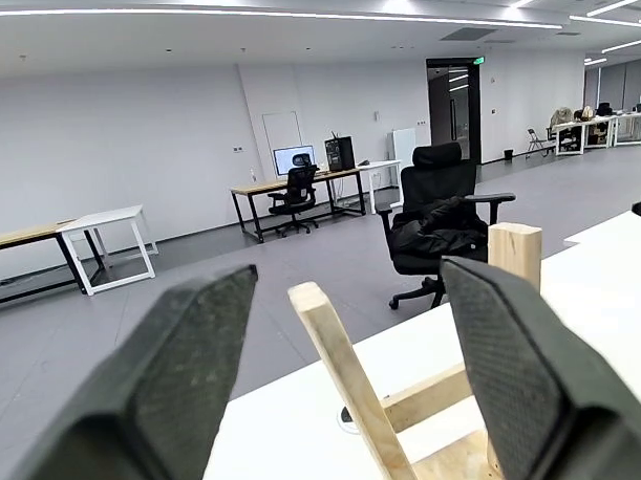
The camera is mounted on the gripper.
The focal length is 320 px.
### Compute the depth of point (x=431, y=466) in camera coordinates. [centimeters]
Roughly 26.4cm

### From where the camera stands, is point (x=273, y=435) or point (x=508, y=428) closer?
Point (x=508, y=428)

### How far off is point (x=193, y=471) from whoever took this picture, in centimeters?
Roughly 6.0cm

